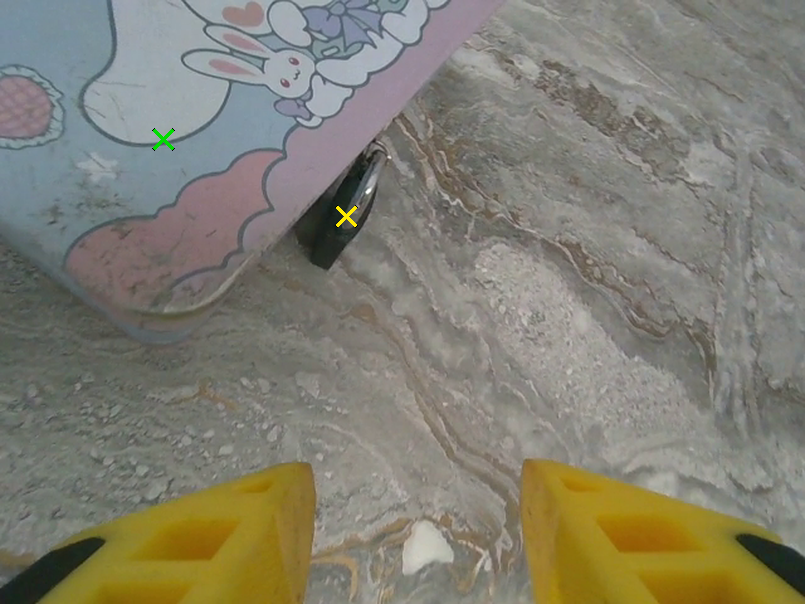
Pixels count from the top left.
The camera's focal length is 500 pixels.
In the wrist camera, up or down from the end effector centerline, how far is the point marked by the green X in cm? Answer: 5.9 centimetres up.
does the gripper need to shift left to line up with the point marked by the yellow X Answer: Yes.
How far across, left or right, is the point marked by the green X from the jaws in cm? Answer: 5.1 centimetres to the left.
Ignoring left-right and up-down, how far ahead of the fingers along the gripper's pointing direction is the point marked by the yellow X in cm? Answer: 8.1 centimetres.
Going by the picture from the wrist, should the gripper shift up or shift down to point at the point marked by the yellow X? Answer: Up.
